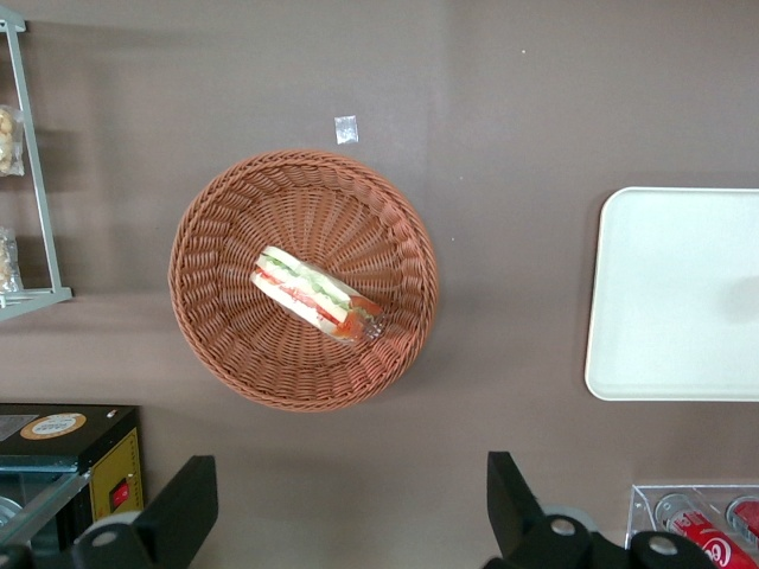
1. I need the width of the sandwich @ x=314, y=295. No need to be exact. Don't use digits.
Forty-nine millimetres.
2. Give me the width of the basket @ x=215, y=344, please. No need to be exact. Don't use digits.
Two hundred ninety-three millimetres.
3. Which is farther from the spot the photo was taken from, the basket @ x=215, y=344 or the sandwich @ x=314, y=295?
The basket.
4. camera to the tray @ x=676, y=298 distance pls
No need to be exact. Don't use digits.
Five hundred fifty-seven millimetres.
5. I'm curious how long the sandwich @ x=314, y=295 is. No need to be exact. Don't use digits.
One hundred sixty-two millimetres.
